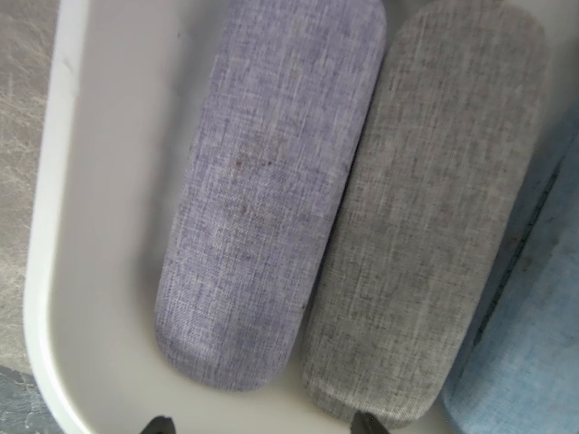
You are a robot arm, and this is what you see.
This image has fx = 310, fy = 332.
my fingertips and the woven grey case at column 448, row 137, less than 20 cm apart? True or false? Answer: True
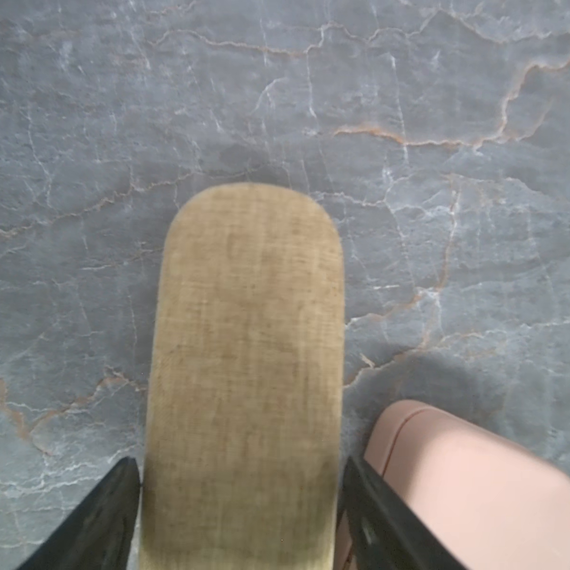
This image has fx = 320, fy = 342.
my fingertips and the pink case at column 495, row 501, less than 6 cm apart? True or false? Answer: False
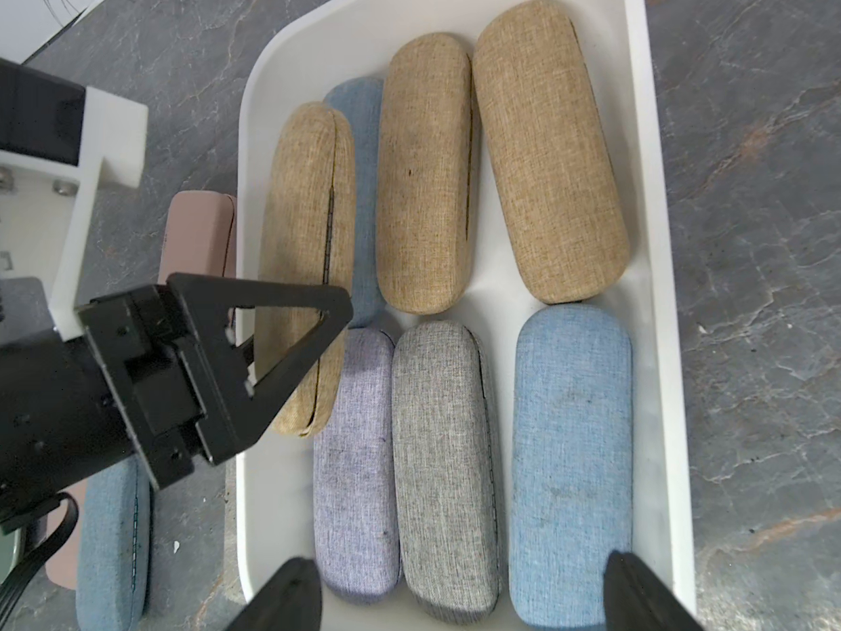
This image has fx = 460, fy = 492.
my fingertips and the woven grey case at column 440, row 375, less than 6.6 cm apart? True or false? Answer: False
